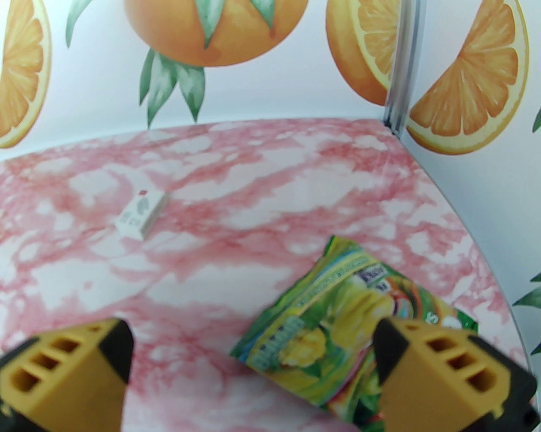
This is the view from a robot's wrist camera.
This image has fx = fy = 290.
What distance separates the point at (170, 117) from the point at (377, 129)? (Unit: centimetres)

32.7

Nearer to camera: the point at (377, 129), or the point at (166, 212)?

point at (166, 212)

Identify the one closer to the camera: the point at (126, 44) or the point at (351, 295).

point at (351, 295)

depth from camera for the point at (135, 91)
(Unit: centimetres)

38.7

